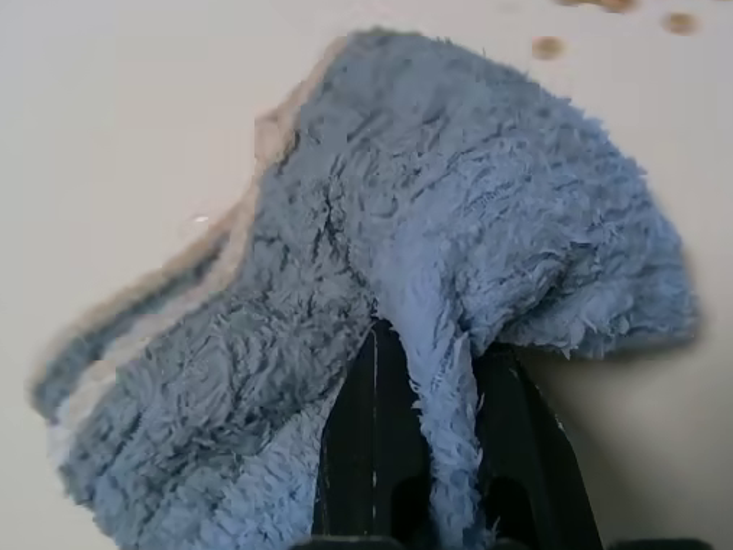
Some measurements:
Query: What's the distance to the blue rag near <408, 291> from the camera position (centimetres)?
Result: Approximately 10.7 cm.
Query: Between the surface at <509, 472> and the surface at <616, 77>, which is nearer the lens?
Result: The surface at <509, 472>.
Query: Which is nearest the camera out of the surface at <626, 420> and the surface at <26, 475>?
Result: The surface at <626, 420>.
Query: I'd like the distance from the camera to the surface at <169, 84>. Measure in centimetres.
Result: Approximately 20.9 cm.
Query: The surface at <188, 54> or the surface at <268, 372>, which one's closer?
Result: The surface at <268, 372>.
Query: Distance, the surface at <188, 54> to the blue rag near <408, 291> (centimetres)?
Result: Approximately 15.3 cm.
